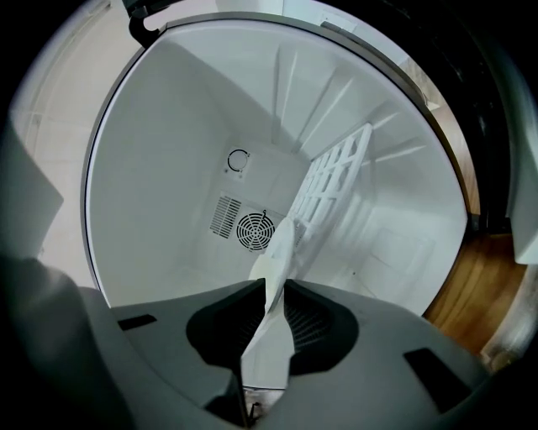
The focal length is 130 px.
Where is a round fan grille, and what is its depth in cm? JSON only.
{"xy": [255, 228], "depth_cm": 26.2}
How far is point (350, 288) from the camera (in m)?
0.252
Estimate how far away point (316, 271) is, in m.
0.261
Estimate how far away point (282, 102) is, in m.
0.122
